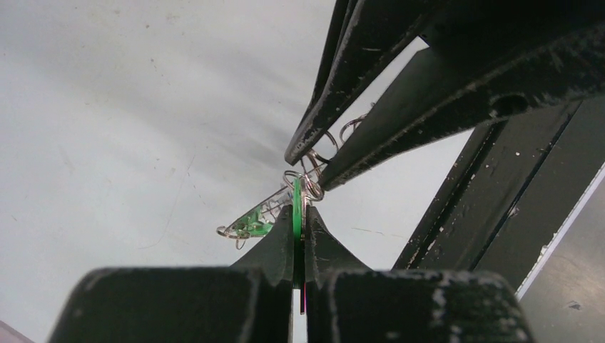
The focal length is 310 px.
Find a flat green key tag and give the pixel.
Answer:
(297, 204)

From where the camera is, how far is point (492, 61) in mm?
74

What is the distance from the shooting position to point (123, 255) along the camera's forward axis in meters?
0.456

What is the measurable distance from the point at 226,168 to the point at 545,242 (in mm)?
417

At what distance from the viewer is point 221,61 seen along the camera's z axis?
0.416 metres

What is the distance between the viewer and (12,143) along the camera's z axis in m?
0.469

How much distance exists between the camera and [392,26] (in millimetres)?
78

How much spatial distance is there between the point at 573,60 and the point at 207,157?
0.410 metres

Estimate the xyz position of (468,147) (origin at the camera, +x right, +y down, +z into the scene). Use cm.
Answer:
(20.6, -3.1, 38.4)

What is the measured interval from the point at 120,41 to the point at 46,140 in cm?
19.1

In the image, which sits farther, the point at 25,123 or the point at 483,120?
the point at 25,123

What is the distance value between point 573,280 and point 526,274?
0.185ft

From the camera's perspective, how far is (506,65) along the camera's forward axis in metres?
0.073

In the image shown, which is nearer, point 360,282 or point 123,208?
point 360,282

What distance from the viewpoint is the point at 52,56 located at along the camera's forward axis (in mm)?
450

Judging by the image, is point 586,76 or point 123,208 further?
point 123,208

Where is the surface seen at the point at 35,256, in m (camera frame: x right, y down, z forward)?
(-0.423, 0.133, 0.477)

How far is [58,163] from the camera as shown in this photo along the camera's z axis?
0.460 m
